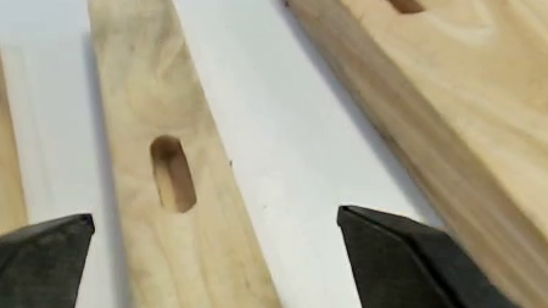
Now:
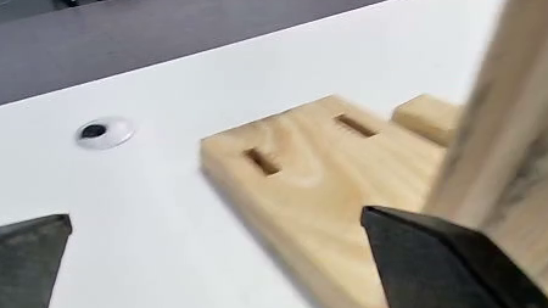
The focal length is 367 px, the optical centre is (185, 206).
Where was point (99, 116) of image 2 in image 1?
out of view
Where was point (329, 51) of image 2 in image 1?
out of view
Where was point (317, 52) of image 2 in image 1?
out of view
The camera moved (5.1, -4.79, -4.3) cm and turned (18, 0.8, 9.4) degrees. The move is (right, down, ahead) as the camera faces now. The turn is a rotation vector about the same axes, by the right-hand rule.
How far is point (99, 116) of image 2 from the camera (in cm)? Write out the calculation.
In image 1: out of view, so can't triangulate
Estimated depth: about 41.1 cm
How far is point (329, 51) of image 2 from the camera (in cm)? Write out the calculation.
In image 1: out of view, so can't triangulate
Estimated depth: about 47.5 cm
